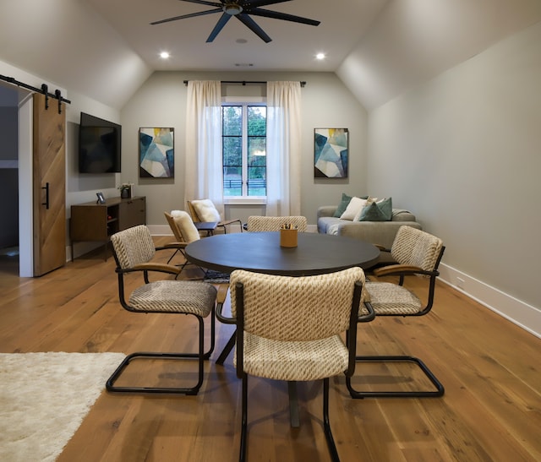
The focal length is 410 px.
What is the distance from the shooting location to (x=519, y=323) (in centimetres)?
320

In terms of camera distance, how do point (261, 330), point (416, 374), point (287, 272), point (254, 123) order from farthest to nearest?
1. point (254, 123)
2. point (416, 374)
3. point (287, 272)
4. point (261, 330)

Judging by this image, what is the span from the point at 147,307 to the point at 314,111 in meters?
6.21

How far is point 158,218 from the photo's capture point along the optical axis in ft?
25.3

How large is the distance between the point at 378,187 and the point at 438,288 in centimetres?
306

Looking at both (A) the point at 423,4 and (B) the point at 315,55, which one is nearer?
(A) the point at 423,4

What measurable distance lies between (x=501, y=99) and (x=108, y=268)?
4604 mm

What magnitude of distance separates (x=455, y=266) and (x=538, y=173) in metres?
1.52

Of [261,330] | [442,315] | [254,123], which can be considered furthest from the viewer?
[254,123]

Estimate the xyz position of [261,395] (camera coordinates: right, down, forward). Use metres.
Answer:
(-0.05, 0.87, 2.16)

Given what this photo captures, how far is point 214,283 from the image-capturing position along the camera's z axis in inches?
174

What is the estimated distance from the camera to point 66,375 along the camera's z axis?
2.31 meters

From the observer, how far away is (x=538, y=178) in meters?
3.04

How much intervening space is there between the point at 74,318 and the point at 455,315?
123 inches

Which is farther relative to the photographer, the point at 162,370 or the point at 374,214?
the point at 374,214

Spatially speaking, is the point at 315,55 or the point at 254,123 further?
the point at 254,123

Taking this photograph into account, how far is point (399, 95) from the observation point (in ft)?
19.5

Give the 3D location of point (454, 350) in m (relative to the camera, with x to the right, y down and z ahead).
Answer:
(1.24, 0.80, 2.76)

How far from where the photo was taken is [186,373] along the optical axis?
240cm

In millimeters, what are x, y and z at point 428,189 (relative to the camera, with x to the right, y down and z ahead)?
(1917, -504, 4973)

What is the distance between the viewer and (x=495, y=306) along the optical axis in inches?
139

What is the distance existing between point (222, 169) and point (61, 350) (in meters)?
5.43

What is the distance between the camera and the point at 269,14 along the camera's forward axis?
3674mm
